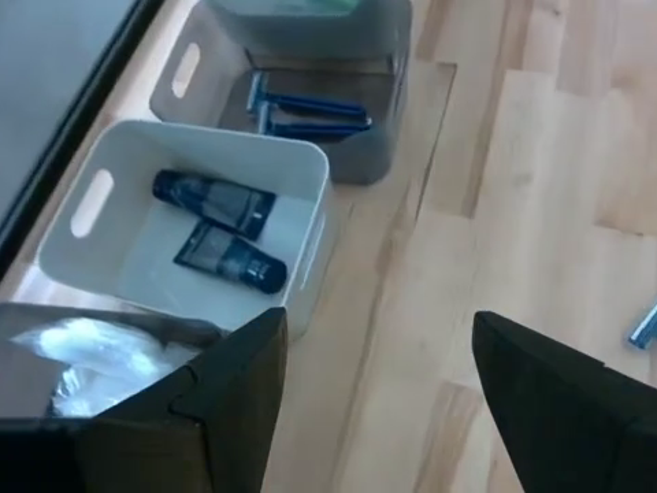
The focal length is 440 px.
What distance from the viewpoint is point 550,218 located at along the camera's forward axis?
338 millimetres

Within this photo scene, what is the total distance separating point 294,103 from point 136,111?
17.9cm

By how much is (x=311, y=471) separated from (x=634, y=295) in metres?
0.26

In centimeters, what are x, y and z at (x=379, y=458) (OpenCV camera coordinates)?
(3.5, 14.4, 29.9)

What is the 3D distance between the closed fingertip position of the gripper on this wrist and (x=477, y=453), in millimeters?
229

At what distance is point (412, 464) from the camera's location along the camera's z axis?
0.29 metres

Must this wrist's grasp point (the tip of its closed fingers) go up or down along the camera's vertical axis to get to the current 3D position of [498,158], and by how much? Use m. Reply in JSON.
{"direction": "up", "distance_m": 0.094}

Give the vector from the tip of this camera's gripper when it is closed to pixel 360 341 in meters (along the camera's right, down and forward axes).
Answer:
(0.011, 0.051, 0.223)

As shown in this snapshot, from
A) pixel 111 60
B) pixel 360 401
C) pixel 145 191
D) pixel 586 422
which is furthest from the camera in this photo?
pixel 111 60

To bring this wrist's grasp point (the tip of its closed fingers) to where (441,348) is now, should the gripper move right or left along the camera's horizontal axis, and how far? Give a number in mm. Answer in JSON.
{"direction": "right", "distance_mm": 69}

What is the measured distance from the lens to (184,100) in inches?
15.63

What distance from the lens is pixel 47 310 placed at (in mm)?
311

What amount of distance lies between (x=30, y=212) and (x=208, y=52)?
236 millimetres

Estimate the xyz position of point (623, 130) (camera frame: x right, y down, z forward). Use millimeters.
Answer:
(241, -94, 353)

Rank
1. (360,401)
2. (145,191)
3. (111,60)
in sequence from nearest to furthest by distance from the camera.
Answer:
1. (360,401)
2. (145,191)
3. (111,60)

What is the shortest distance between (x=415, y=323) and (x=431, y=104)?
0.662 feet

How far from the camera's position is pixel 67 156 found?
464mm

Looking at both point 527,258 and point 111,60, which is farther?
point 111,60

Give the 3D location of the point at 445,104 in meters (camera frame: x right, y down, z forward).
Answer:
(0.106, -0.128, 0.397)

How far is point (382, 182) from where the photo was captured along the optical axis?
38.1 centimetres

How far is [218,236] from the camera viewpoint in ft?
1.24

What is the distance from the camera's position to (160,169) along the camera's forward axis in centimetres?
40.0

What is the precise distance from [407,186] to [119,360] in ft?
0.82

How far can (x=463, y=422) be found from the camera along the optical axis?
296mm

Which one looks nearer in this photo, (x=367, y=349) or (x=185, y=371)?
(x=185, y=371)

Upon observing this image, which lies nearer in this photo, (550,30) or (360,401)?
(360,401)

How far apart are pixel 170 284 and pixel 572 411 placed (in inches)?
14.11
